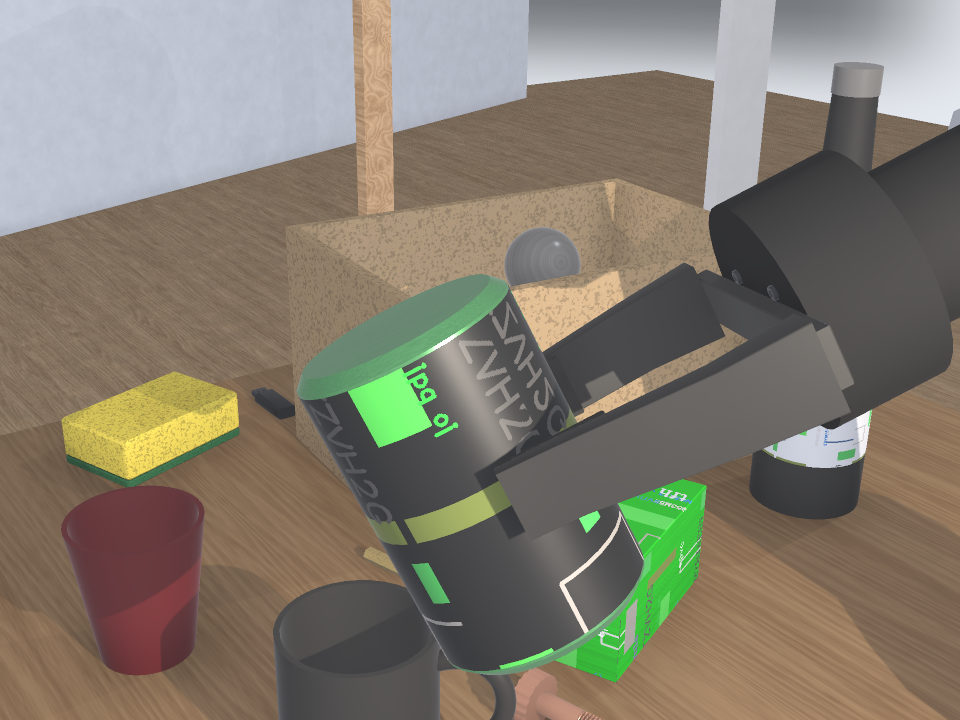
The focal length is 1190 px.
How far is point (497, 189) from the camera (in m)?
4.336
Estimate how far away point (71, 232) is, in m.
3.774
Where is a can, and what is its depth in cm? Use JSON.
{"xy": [438, 484], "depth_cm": 34.7}
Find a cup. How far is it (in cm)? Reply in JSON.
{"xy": [143, 584], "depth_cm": 62.4}
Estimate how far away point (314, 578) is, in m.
0.744
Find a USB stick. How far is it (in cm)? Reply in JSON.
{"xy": [274, 403], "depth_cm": 96.0}
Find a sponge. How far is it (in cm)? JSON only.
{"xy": [150, 428], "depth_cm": 85.5}
